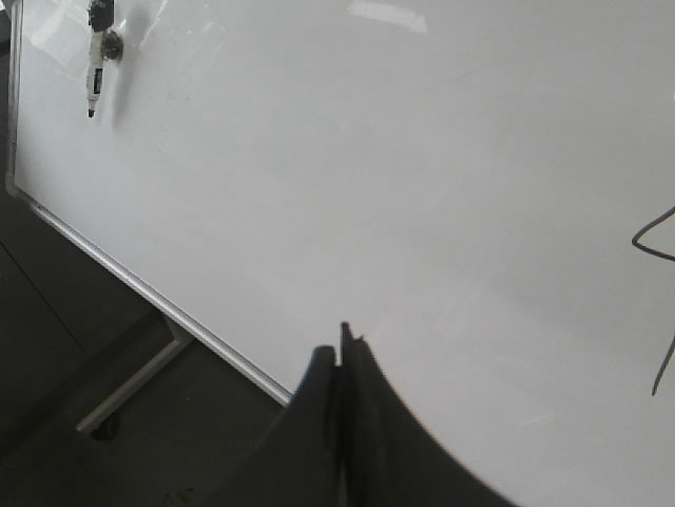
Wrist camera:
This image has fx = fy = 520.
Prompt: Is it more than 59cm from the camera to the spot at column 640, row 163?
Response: No

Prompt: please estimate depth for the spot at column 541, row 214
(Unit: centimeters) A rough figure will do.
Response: 34cm

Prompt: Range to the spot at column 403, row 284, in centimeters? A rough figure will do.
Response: 41cm

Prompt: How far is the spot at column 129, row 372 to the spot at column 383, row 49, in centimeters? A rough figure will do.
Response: 121cm

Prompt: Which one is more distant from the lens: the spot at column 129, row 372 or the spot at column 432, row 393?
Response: The spot at column 129, row 372

